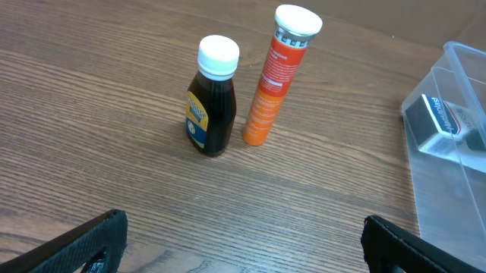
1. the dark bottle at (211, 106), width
4.0 centimetres
